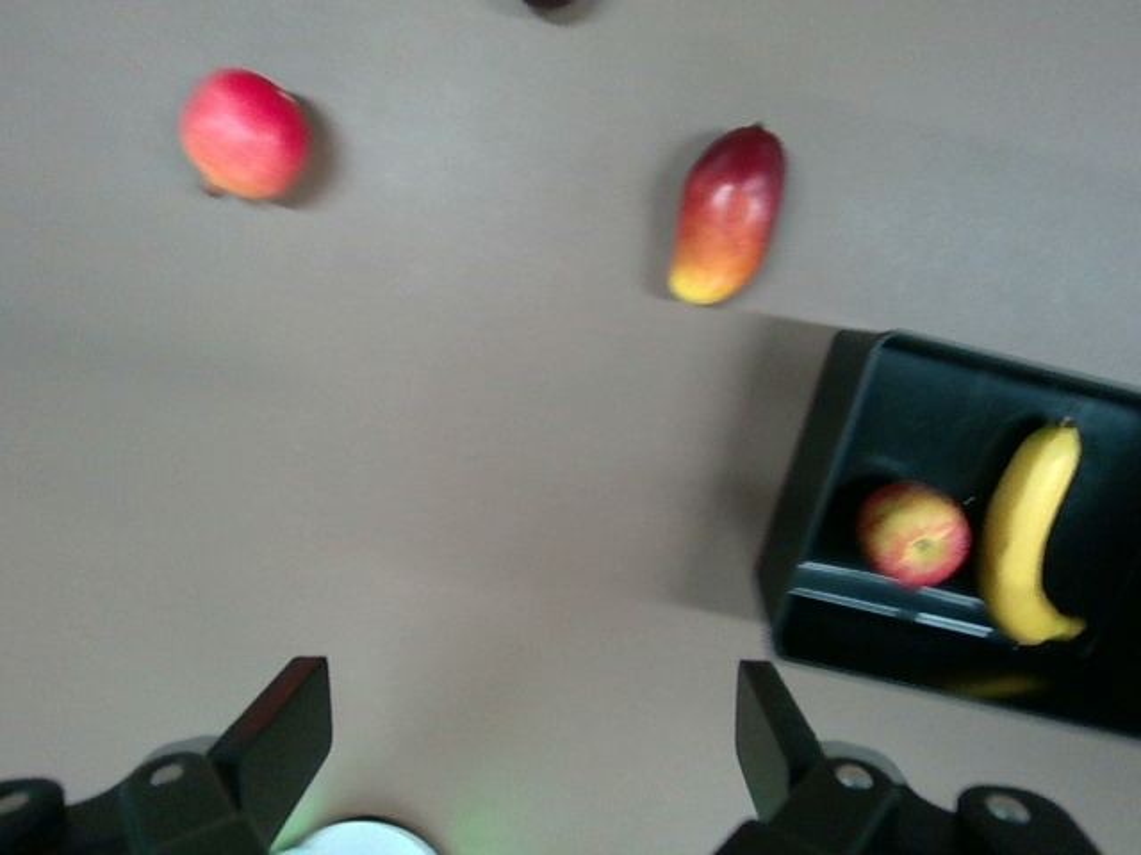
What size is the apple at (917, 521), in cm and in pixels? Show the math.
Actual size: about 7.3 cm
Opposite edges: (890, 577), (934, 488)
Size in the image = sqrt((934 - 890)^2 + (577 - 488)^2) = 99 px
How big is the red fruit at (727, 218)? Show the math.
Actual size: about 11.6 cm
Opposite edges: (711, 303), (746, 126)
Size in the image = sqrt((746 - 711)^2 + (303 - 126)^2) = 180 px
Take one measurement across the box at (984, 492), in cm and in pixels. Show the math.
Actual size: about 25.2 cm
Opposite edges: (939, 691), (1014, 361)
Size in the image = sqrt((1014 - 939)^2 + (691 - 361)^2) = 338 px
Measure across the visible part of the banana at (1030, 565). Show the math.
Actual size: about 16.8 cm
Opposite edges: (1027, 436), (1033, 643)
Size in the image = sqrt((1033 - 1027)^2 + (643 - 436)^2) = 207 px
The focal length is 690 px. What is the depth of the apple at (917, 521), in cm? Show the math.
Distance = focal length * actual size / size in the image = 690 * 7.3 / 99 = 50.9 cm
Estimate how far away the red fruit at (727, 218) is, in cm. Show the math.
Distance = focal length * actual size / size in the image = 690 * 11.6 / 180 = 44.5 cm
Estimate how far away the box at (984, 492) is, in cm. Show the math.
Distance = focal length * actual size / size in the image = 690 * 25.2 / 338 = 51.4 cm
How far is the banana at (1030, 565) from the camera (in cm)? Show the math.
Distance = focal length * actual size / size in the image = 690 * 16.8 / 207 = 56.0 cm
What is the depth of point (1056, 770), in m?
0.623
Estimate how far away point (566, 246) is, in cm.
51.7
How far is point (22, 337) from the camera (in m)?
0.548
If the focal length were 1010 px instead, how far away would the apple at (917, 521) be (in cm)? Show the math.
Distance = focal length * actual size / size in the image = 1010 * 7.3 / 99 = 74.5 cm
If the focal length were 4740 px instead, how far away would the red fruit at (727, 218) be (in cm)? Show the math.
Distance = focal length * actual size / size in the image = 4740 * 11.6 / 180 = 305.5 cm
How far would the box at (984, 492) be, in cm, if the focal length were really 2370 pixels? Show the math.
Distance = focal length * actual size / size in the image = 2370 * 25.2 / 338 = 176.7 cm
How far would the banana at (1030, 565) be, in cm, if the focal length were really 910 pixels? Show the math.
Distance = focal length * actual size / size in the image = 910 * 16.8 / 207 = 73.9 cm
